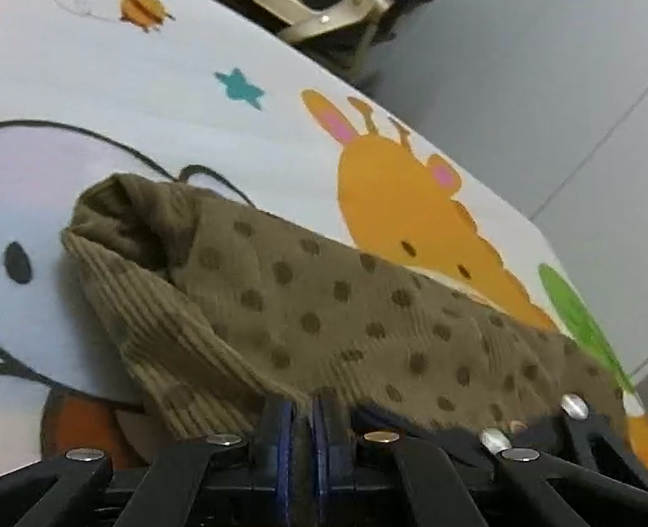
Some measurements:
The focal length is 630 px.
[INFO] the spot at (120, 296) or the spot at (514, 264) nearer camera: the spot at (120, 296)
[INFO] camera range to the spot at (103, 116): 33.5 centimetres
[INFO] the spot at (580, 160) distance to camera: 108.5 centimetres
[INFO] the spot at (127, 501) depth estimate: 8.8 centimetres
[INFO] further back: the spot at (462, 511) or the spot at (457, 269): the spot at (457, 269)
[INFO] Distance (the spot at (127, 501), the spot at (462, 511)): 4.9 centimetres
